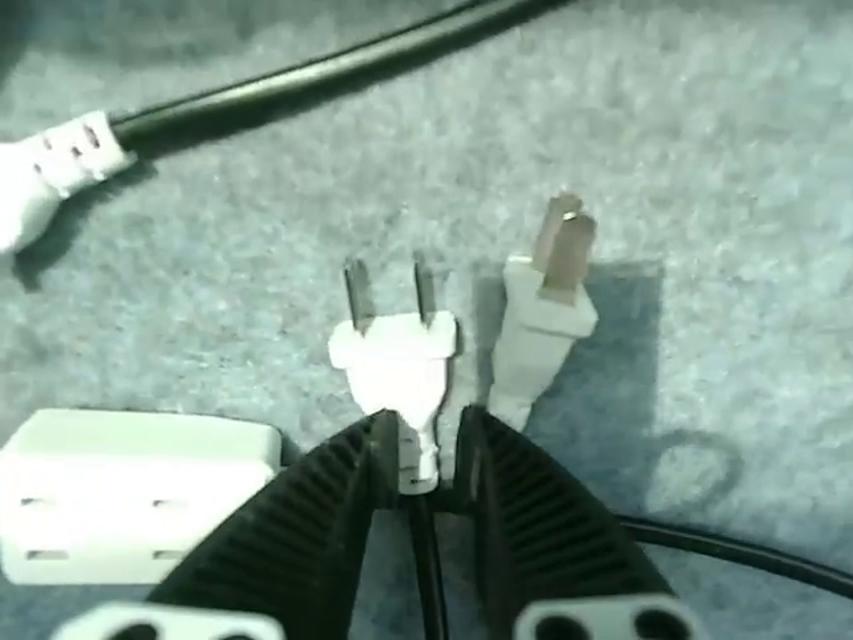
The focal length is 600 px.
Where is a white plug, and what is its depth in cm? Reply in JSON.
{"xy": [397, 360], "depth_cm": 12.3}
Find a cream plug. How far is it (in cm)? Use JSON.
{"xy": [543, 314], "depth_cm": 11.4}
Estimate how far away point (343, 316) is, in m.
0.125
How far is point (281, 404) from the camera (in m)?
0.132
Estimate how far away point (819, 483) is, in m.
0.143
